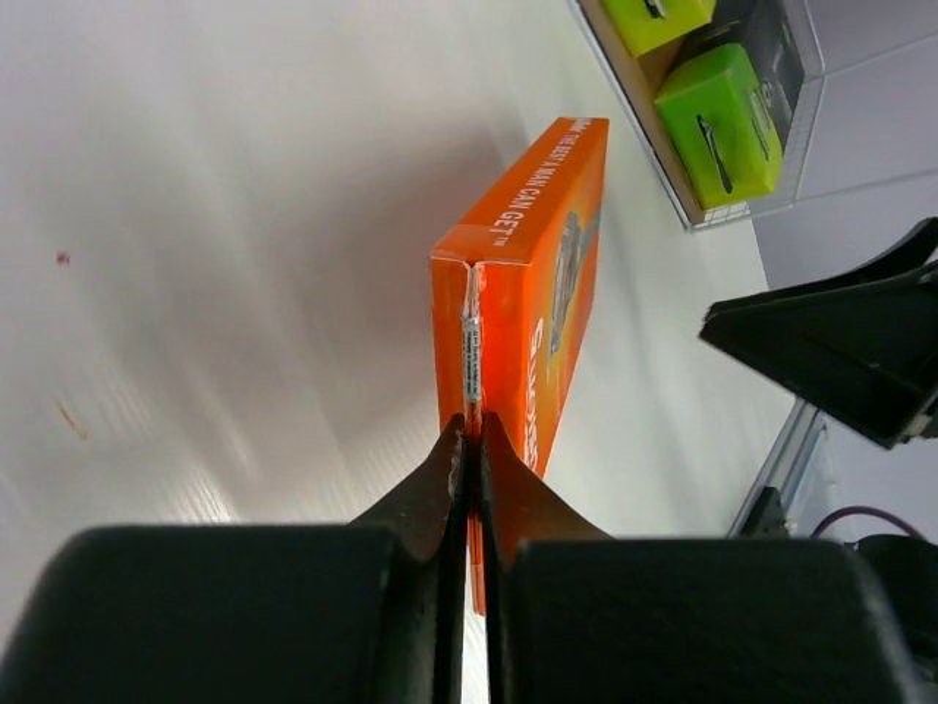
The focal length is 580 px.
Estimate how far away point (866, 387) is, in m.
0.218
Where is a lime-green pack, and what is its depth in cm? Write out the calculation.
Location: (711, 103)
Edges: (693, 59), (750, 197)
Apparent size = √((750 − 693)² + (197 − 59)²) = 149 px
Actual size ≈ 10.6 cm
Distance from the camera = focal length × actual size ÷ apparent size = 580 × 10.6 ÷ 149 = 41.3 cm
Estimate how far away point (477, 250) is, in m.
0.132
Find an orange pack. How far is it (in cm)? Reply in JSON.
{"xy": [513, 270], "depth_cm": 12.7}
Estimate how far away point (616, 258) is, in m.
0.377
